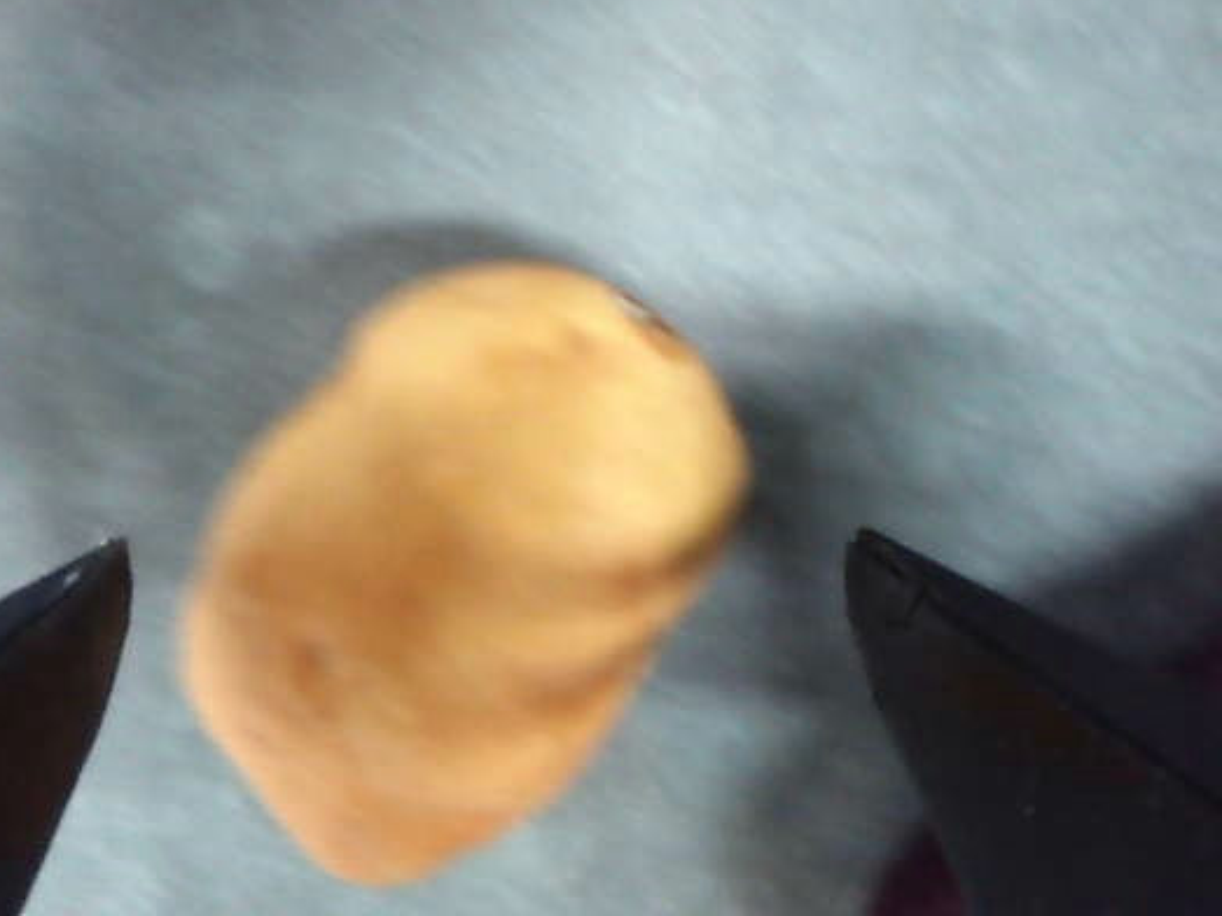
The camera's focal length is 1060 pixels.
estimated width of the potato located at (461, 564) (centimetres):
6
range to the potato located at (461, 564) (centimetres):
13
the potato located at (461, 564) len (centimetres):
9
